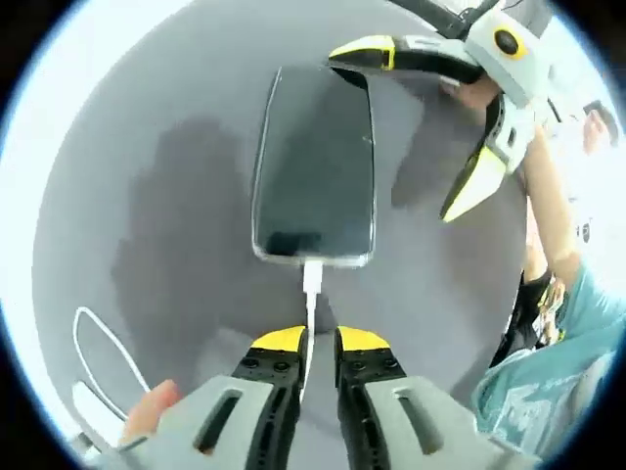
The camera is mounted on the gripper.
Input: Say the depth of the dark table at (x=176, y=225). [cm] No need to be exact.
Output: around 12 cm
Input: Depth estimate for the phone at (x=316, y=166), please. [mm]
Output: around 129 mm
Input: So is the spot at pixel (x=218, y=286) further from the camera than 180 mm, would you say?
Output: no
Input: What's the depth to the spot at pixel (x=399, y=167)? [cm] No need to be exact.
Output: around 14 cm
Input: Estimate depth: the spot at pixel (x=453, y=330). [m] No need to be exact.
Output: around 0.14 m
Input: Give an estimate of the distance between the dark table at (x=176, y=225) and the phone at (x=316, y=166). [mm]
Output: around 103 mm
